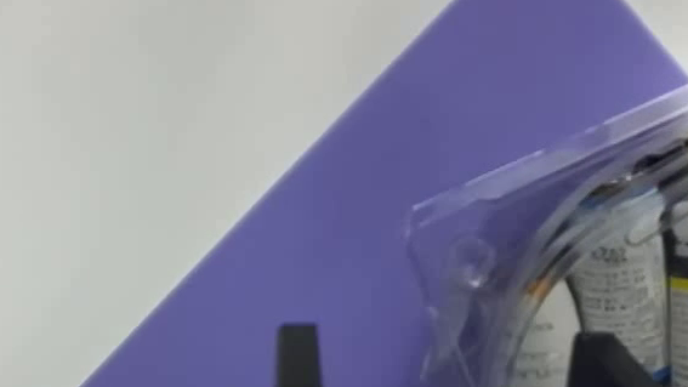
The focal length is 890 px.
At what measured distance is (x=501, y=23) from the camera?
0.804 feet

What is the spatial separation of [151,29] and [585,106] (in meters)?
0.119

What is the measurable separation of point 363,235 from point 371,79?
4.3 centimetres

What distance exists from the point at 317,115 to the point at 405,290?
0.184 ft

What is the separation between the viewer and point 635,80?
0.255 meters

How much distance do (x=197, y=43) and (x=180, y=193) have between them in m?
0.040

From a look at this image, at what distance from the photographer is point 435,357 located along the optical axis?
26.0cm

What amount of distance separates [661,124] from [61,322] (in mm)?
173

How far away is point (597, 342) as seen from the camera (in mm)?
160

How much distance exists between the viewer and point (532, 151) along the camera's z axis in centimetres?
25.3

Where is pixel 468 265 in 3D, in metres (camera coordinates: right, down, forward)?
(0.036, 0.021, 0.256)

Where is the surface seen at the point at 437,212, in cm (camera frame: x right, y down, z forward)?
(2.6, 0.6, 25.2)

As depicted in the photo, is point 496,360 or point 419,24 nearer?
point 419,24

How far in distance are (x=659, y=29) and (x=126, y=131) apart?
0.146m

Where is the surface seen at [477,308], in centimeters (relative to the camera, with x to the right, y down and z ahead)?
(3.9, 3.4, 26.0)

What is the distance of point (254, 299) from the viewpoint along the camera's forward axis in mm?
247

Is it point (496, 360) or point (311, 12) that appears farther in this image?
point (496, 360)

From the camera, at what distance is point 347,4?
0.778 feet

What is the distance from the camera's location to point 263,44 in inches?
9.26

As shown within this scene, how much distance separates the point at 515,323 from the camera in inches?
9.93
